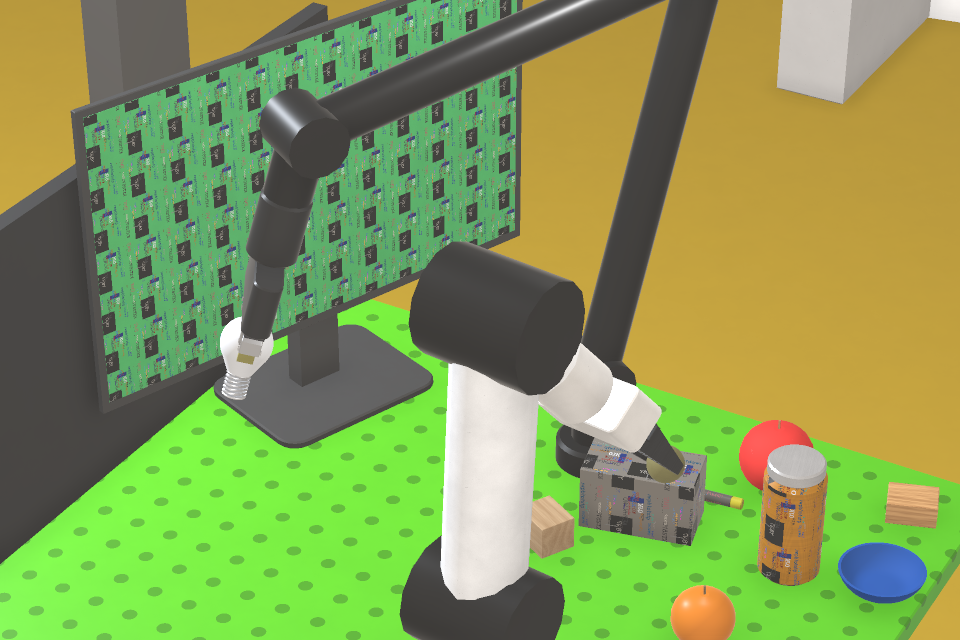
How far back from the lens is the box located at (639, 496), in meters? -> 2.7 meters
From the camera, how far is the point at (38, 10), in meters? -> 5.6 meters
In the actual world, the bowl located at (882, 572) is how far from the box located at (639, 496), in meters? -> 0.3 meters
